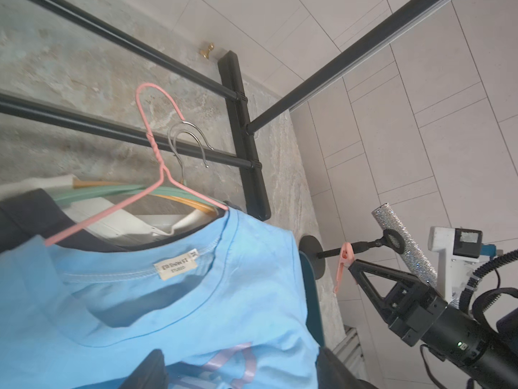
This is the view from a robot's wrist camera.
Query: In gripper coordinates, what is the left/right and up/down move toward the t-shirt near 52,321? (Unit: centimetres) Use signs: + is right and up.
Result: (-11.2, -2.6)
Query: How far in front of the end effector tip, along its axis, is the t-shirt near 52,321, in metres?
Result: 0.039
